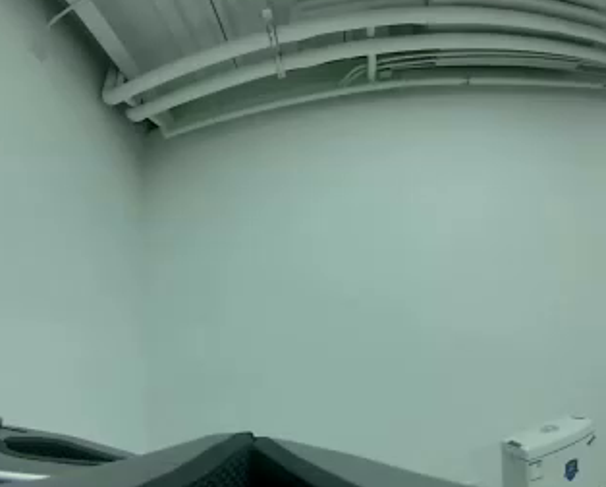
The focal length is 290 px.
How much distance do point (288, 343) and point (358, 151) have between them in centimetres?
99.8

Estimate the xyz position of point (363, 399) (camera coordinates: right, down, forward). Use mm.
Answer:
(262, 620, 1071)

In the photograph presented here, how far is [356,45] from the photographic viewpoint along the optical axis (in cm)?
133.5

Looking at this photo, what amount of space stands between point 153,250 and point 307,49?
1301 millimetres

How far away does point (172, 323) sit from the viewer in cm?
128.1

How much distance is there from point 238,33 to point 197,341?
5.321 feet

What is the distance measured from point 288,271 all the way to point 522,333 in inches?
42.02

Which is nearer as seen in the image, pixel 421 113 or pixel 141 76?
pixel 141 76

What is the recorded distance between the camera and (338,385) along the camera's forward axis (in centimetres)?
110.2

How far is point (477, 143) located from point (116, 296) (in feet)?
6.349

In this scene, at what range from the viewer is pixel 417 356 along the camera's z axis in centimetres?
110.9

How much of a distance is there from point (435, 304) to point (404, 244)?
0.955 ft

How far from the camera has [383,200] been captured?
137.4 cm

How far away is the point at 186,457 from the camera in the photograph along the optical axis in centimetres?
7.5

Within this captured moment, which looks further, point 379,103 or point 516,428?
point 379,103

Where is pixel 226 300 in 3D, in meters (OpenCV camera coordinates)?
(-0.351, 0.259, 1.289)

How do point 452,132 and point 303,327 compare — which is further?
point 452,132

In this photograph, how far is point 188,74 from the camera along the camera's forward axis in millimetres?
1465

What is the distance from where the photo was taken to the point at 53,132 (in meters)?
0.939

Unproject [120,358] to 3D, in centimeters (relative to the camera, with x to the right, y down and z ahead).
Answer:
(-80.5, 49.1, 106.1)

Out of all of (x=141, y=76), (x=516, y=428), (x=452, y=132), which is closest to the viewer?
(x=516, y=428)

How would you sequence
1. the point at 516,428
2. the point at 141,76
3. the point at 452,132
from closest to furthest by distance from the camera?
the point at 516,428
the point at 141,76
the point at 452,132

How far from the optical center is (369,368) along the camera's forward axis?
43.87 inches
